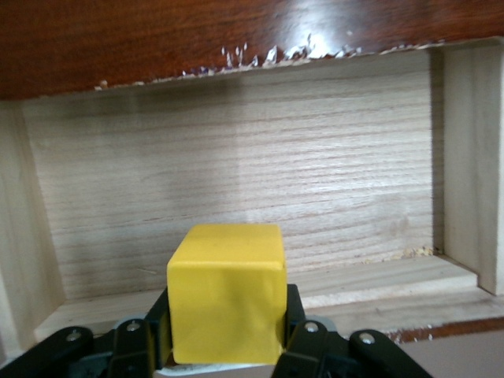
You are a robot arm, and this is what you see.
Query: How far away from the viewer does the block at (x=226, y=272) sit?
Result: Around 13.7 cm
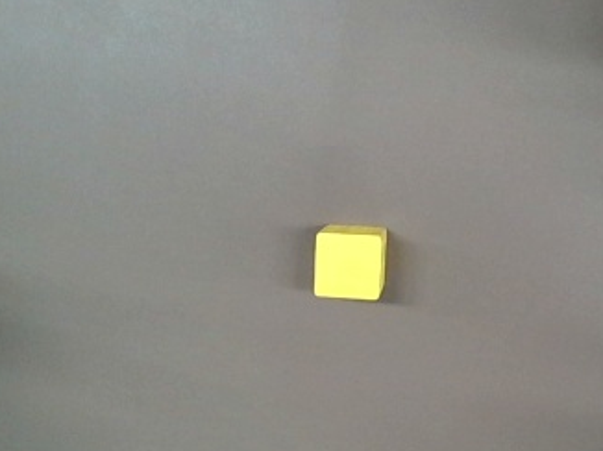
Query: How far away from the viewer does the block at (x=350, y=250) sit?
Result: Around 53.6 cm
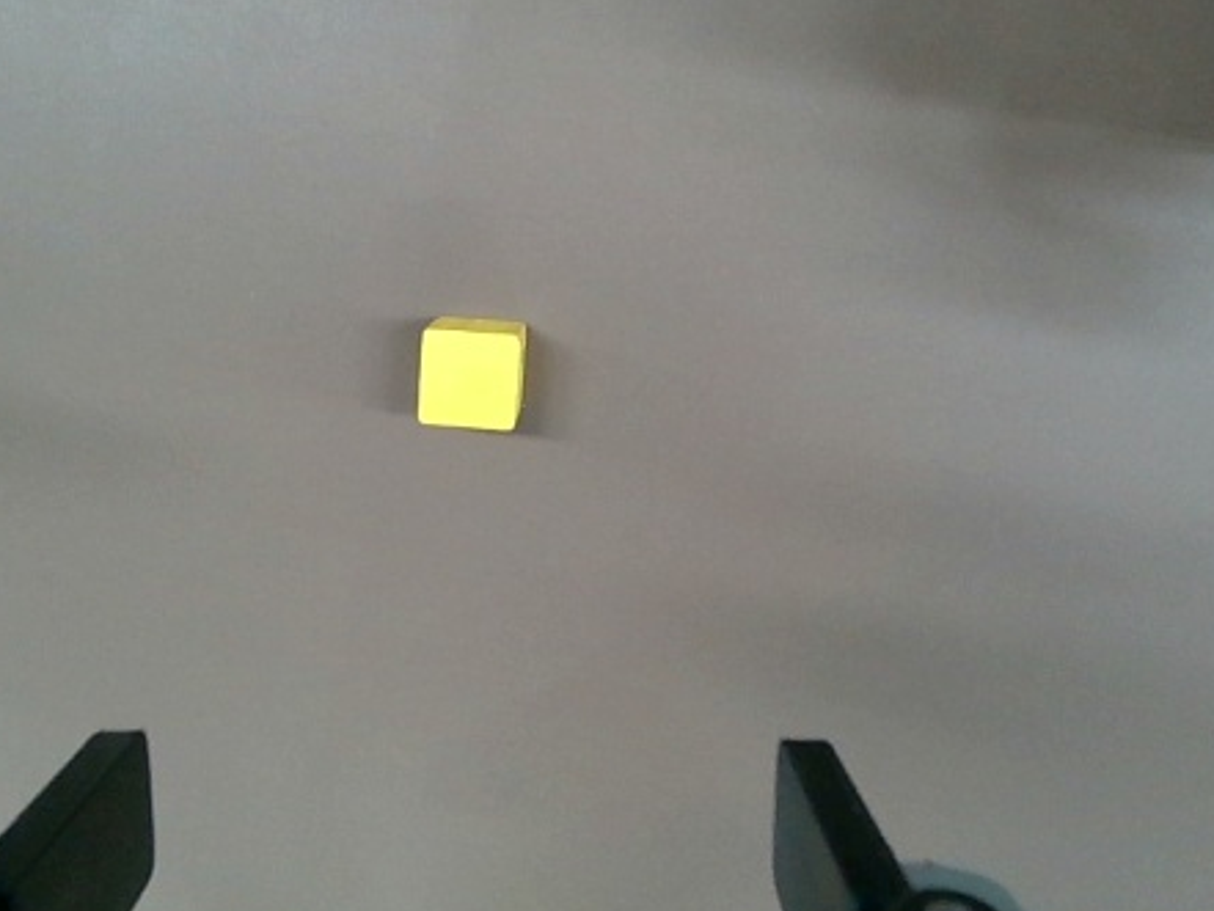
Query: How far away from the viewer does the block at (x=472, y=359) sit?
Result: Around 53.5 cm
